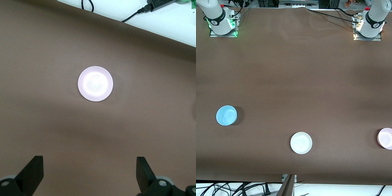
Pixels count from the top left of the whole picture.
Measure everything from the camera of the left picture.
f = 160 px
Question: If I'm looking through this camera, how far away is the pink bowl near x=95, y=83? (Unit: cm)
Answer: ~57.7 cm.

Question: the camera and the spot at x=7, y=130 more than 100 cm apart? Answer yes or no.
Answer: No.

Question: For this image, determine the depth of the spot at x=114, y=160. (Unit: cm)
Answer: ~60.1 cm.

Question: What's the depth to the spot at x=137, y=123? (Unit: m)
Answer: ~0.596 m.

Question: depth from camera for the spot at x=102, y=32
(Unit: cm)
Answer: ~56.8 cm.

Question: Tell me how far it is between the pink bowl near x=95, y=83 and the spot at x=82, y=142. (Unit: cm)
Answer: ~22.6 cm.

